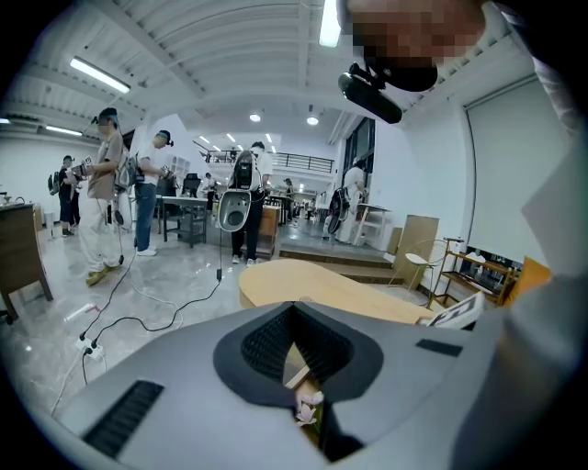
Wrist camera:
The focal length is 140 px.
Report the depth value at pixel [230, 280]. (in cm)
130.4 centimeters.
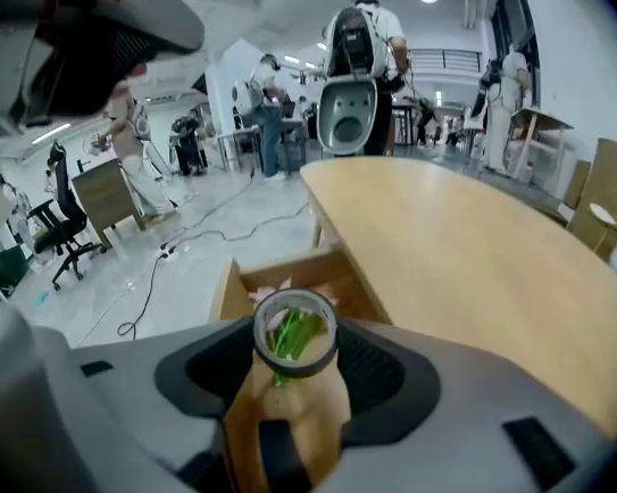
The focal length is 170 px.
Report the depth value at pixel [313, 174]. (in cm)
44.7 centimeters.
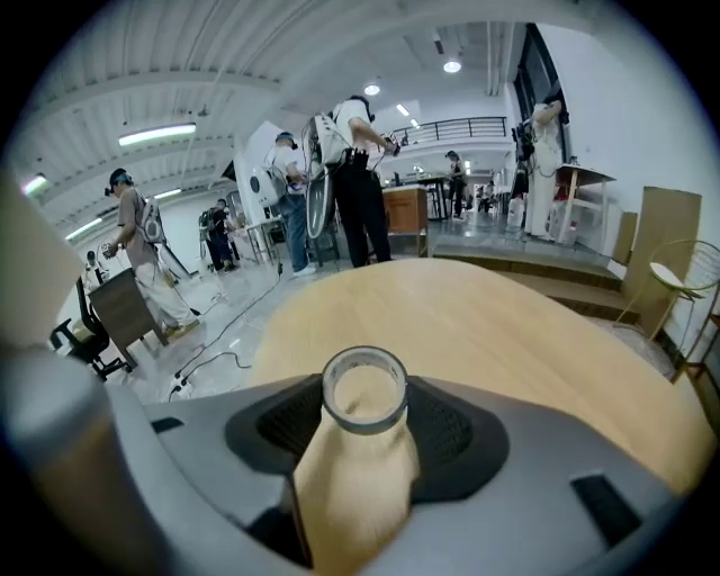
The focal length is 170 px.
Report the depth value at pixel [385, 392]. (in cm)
15.0 centimeters.
